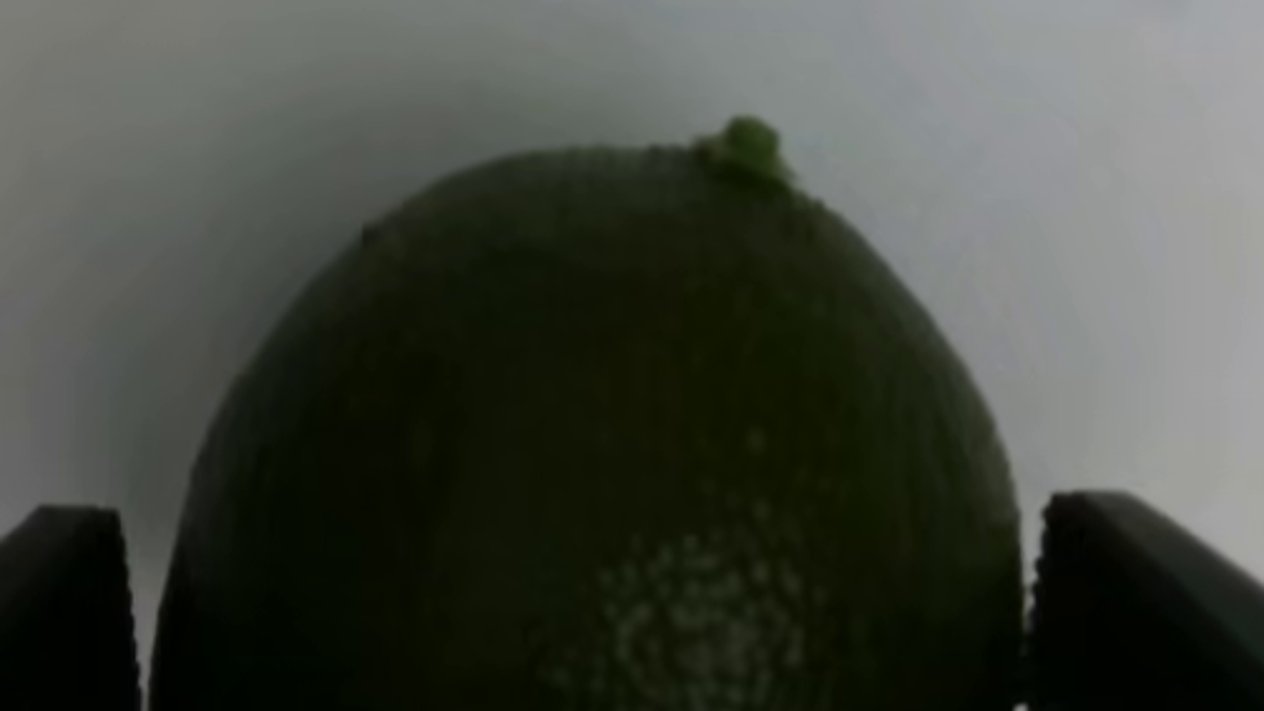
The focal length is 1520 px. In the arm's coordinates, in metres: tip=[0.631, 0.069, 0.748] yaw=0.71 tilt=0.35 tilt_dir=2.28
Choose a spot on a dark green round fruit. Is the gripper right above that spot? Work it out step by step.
Dark green round fruit: pixel (586, 473)
Going straight down, the gripper lands at: (578, 554)
Gap right in the image ≈ 0.000 m
Gap up in the image ≈ 0.015 m
Image right, in the arm's axes = (cos(yaw), sin(yaw)) = (cos(0.71), sin(0.71)) = (0.758, 0.652)
Image up, in the arm's axes = (-sin(yaw), cos(yaw)) = (-0.652, 0.758)
Move = gap right × image right + gap up × image up = 0.000 × (0.758, 0.652) + 0.015 × (-0.652, 0.758) = (-0.010, 0.011) m
Goal = tip + move = (0.631, 0.069) + (-0.010, 0.011) = (0.621, 0.080) m
Distance to move = √((-0.010)² + 0.011²) = 0.015 m
Lined up (within 0.02 m)? 0.015 < 0.02, so yes
